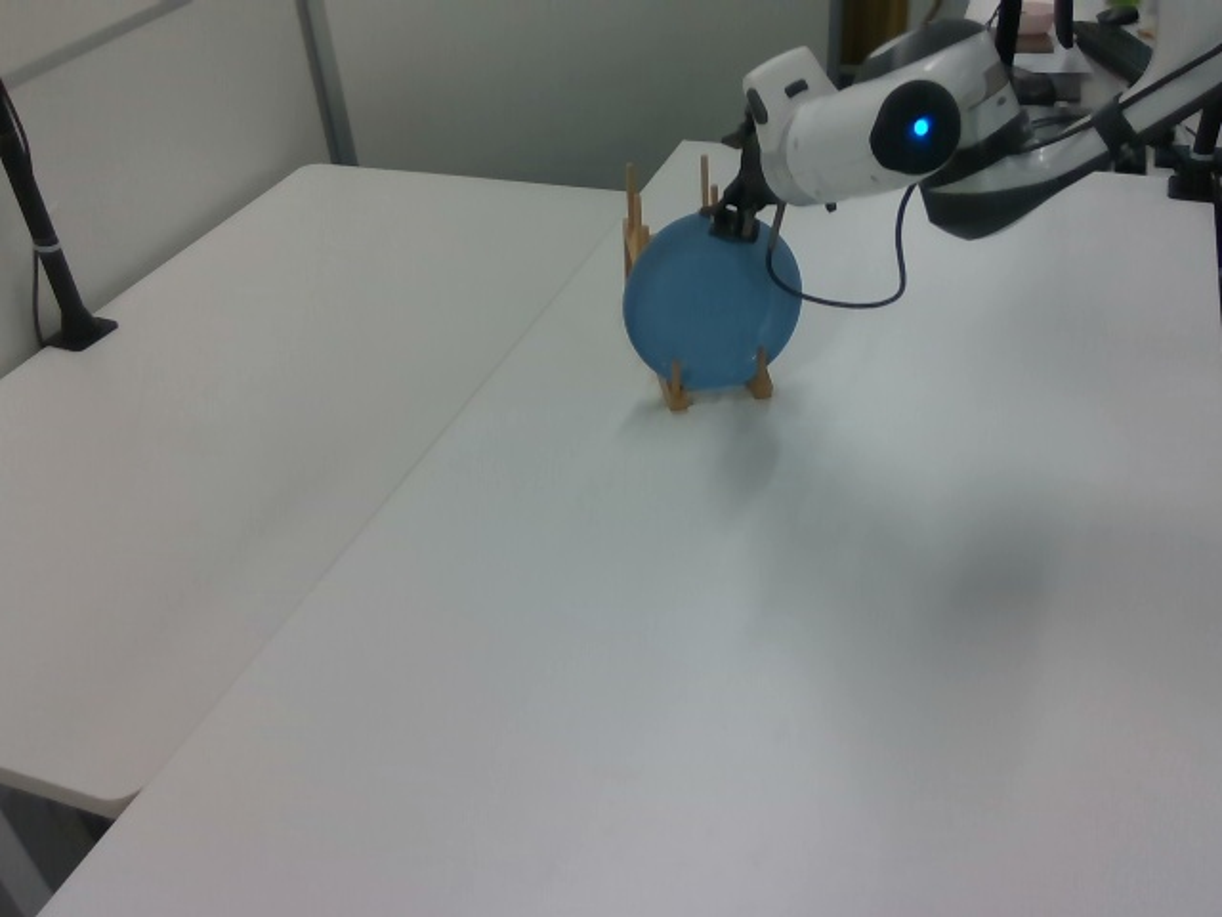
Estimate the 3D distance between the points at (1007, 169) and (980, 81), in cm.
7.4
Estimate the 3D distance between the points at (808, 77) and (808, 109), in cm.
4.5
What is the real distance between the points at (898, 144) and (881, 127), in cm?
1.8
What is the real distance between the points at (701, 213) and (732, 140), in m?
0.078
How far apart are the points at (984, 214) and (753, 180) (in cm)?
21.3
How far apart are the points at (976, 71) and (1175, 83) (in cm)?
14.4
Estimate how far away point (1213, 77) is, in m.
0.866
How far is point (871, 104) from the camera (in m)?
0.881
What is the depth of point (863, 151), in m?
0.892
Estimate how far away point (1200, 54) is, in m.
0.856
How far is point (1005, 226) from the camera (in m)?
0.973
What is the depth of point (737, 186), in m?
1.118
